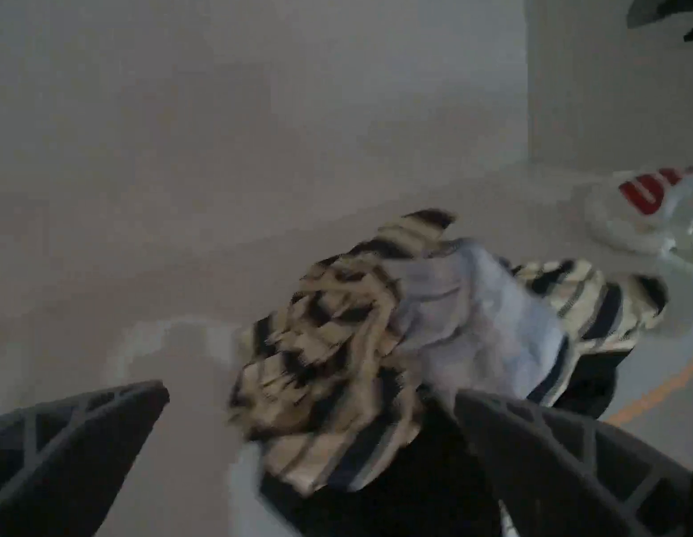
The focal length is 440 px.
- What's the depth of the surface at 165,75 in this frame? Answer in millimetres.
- About 548 mm from the camera.
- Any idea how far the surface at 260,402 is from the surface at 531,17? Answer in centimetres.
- Roughly 77.6 cm in a straight line.
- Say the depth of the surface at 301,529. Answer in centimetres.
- Maybe 24.5 cm.
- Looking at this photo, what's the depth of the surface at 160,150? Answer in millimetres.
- 582 mm from the camera.
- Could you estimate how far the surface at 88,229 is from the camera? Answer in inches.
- The camera is 22.8 in from the surface at 88,229.
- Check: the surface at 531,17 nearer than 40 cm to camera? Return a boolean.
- False
